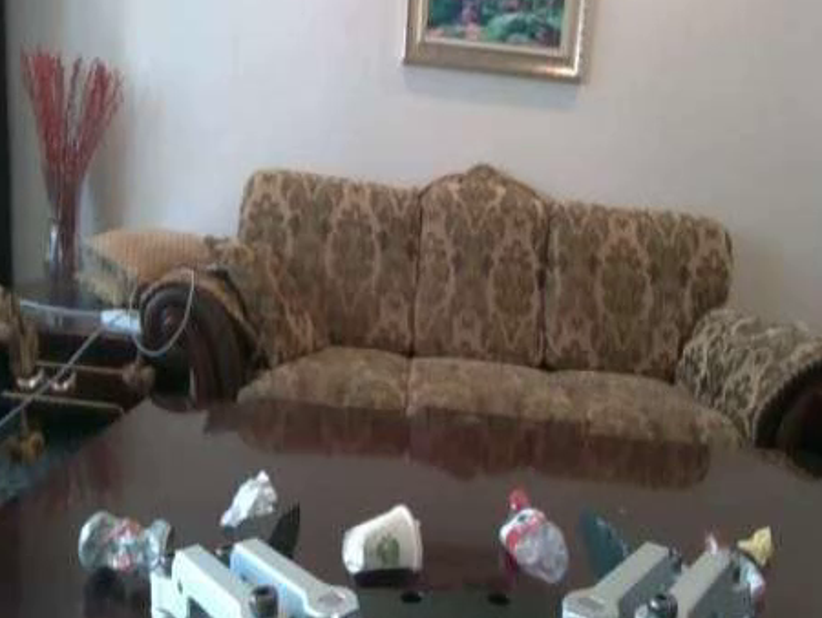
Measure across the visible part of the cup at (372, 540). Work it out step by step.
True size ≈ 10.8 cm
Opposite edges: (341, 543), (419, 536)
Size in the image = √((419 - 341)² + (543 - 536)²) = 78 px
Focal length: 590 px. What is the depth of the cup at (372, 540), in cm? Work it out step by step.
Depth = focal length · true size / size in the image = 590 · 10.8 / 78 = 81.7 cm
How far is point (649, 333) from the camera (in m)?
2.34
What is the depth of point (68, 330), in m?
1.94
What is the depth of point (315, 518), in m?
0.94
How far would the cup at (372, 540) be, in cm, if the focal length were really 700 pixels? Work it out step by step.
Depth = focal length · true size / size in the image = 700 · 10.8 / 78 = 96.9 cm
